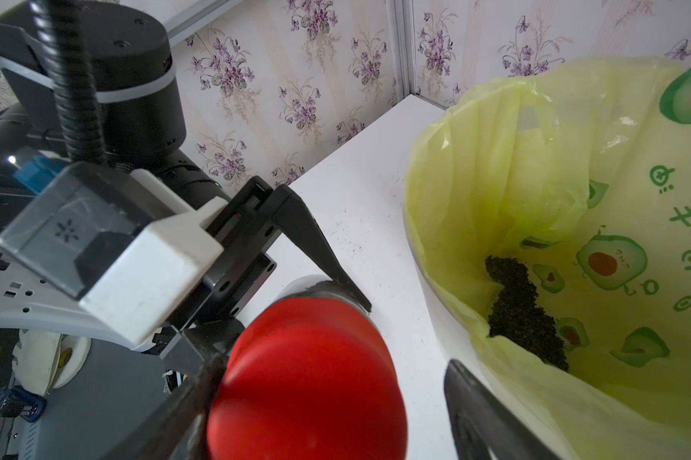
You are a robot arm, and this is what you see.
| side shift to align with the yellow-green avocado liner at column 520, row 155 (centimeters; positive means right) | 20.3 |
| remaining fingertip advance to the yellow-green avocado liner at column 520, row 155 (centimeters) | 22.4 |
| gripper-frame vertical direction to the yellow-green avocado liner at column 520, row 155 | up |
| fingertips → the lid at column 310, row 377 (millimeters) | 20 |
